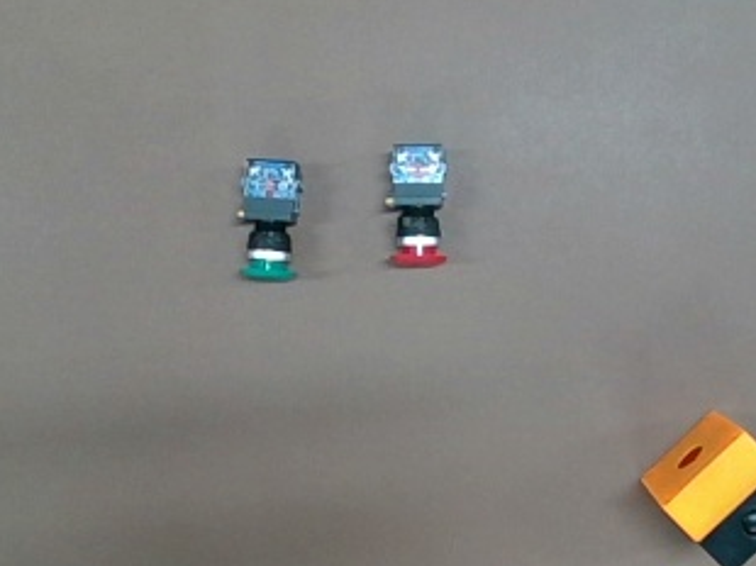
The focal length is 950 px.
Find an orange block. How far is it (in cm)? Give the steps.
Location: (713, 469)
Edges: (668, 512), (750, 435)
Apparent size = √((750 − 668)² + (512 − 435)²) = 112 px
Physical size ≈ 7.1 cm
Depth = focal length × physical size ÷ apparent size = 950 × 7.1 ÷ 112 = 60.2 cm
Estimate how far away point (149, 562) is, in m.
0.692
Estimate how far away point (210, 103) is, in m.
0.639
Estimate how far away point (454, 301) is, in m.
0.658
